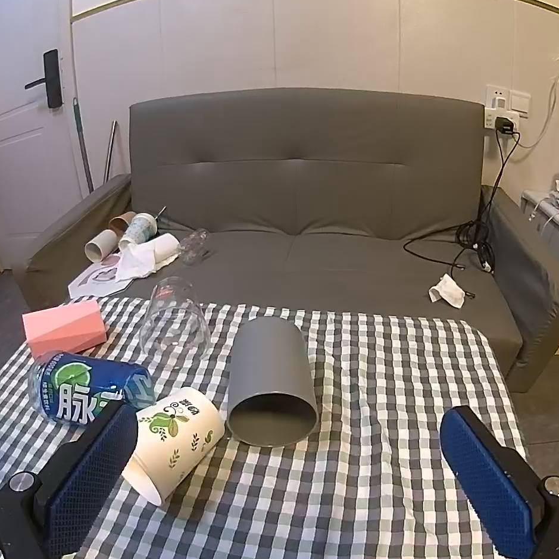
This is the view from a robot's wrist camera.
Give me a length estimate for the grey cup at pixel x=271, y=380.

About 4.5 inches.

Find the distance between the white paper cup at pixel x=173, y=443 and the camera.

About 9.1 inches.

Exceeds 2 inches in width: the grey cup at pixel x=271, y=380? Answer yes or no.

Yes.

